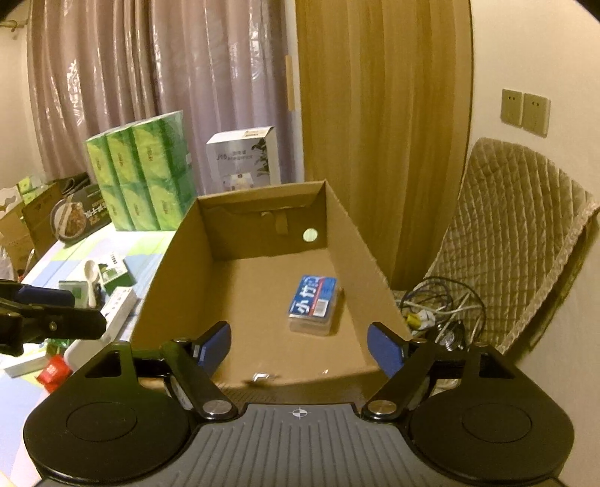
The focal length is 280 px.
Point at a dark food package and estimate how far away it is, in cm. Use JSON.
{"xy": [78, 215], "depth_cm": 59.9}
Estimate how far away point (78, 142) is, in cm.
130.7
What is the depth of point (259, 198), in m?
0.434
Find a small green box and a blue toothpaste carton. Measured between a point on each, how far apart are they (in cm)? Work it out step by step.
Small green box: pixel (136, 195), depth ≈ 56.6 cm
Blue toothpaste carton: pixel (313, 303), depth ≈ 35.5 cm
Gap in the image plane ≈ 44.7 cm
Depth gap = 56.6 - 35.5 = 21.1 cm
Distance = √(gap in the image plane² + depth gap²) = √(44.7² + 21.1²) = 49.4 cm
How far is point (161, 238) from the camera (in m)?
0.590
